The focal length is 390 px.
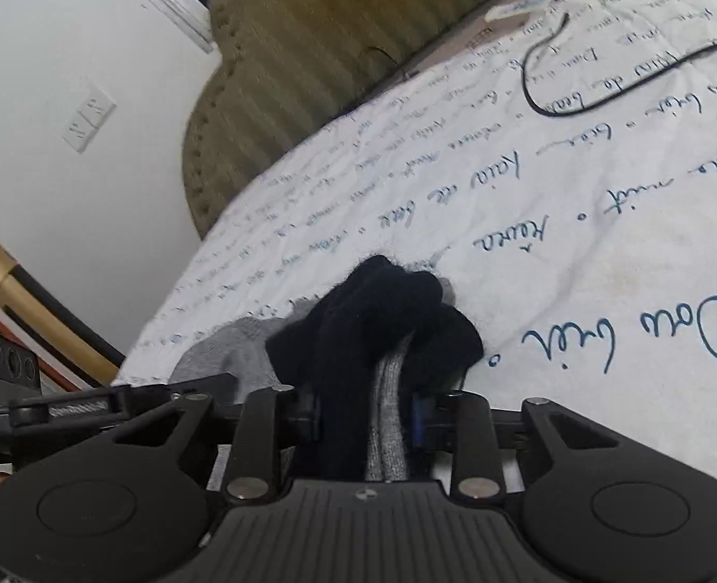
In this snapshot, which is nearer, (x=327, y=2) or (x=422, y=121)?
(x=422, y=121)

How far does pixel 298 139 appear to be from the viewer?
960mm

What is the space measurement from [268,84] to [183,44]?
0.925 ft

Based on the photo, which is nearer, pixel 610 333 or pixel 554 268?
pixel 610 333

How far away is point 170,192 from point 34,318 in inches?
20.10

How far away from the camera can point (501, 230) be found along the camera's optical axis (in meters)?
0.191

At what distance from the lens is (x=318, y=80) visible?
35.94 inches

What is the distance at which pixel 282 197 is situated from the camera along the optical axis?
580 mm

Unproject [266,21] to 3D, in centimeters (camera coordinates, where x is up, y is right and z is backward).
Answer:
(68.4, -23.8, -81.6)

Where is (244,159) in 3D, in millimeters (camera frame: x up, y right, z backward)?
(337, -293, -947)

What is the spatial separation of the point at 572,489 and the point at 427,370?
0.273ft

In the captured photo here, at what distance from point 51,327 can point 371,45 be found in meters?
1.122

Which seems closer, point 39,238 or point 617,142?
point 617,142

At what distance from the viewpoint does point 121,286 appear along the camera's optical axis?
3.355 feet

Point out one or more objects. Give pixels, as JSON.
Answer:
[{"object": "black cable", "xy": [674, 65]}, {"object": "garment", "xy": [380, 318]}]

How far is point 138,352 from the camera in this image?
22.38 inches

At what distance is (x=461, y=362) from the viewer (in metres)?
0.139

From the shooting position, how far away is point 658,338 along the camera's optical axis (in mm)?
100
